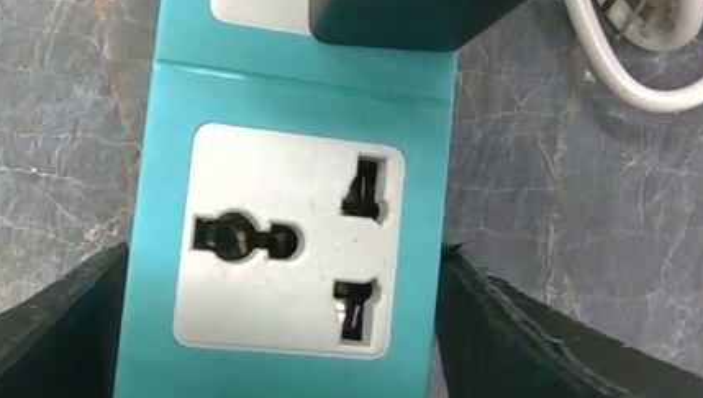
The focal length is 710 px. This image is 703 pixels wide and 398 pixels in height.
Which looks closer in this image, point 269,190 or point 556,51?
point 269,190

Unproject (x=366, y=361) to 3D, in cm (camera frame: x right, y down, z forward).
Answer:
(0.2, 2.5, 10.9)

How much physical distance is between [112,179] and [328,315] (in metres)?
0.114

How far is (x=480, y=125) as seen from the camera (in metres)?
0.228

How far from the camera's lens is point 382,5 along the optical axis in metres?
0.092

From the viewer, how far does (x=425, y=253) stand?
11.2 cm

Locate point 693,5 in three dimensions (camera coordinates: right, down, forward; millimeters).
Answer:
(99, -56, 212)

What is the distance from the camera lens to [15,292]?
19.1 centimetres

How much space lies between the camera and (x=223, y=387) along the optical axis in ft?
0.337

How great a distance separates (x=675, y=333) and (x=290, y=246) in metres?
0.184

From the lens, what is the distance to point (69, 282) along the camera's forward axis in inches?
4.52

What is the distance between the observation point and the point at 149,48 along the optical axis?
20.1cm

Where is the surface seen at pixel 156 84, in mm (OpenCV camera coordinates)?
(-29, -17, 103)

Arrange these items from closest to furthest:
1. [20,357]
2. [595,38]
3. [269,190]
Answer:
[20,357] < [269,190] < [595,38]

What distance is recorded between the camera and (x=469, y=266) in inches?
5.08

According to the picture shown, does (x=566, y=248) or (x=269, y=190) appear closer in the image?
(x=269, y=190)

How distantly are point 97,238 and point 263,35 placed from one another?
114 millimetres

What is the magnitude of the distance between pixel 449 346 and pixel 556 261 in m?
0.111

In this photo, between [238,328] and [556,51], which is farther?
[556,51]

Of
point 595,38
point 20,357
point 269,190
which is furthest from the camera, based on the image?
point 595,38

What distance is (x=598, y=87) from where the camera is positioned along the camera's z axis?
9.44 inches

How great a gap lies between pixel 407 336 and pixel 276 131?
37 millimetres
